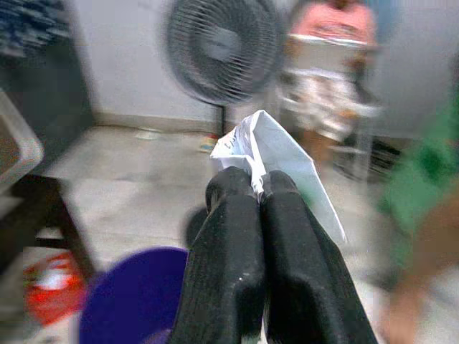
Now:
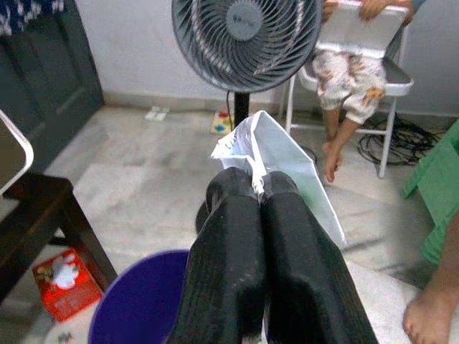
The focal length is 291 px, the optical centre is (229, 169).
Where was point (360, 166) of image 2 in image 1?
[339, 183]
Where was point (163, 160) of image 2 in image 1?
[153, 176]
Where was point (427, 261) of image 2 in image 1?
[399, 268]
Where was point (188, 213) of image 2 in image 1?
[176, 224]
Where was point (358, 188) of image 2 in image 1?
[337, 202]
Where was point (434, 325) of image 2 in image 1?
[405, 325]
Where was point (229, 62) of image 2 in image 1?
[214, 82]
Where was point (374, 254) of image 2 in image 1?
[351, 262]
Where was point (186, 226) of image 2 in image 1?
[173, 236]
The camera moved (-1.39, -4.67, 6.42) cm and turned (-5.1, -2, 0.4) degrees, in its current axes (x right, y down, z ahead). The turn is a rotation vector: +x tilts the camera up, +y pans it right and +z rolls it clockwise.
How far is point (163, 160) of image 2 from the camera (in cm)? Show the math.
Match in image 1: (153, 176)
Lens distortion: small
Without the rotation = (153, 176) rotated by (5.1, 2, -0.4) degrees = (164, 151)
Parallax in y = 151 − 160 = -9 px, too small to triangulate
Estimated depth ≈ 125.0 cm
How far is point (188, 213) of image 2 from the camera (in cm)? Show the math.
Match in image 1: (176, 224)
Lens distortion: small
Without the rotation = (176, 224) rotated by (5.1, 2, -0.4) degrees = (187, 198)
Parallax in y = 198 − 213 = -15 px
Pixels from centre = 198 − 169 = 29 px
Depth = (focal length × move down − pixels from centre × move ahead) / parallax = (291 × (-4.67) − 29 × 6.42) / (-15) = (-1358.97 − 186.18) / (-15) = -1545.15 / (-15) = 103.0 cm
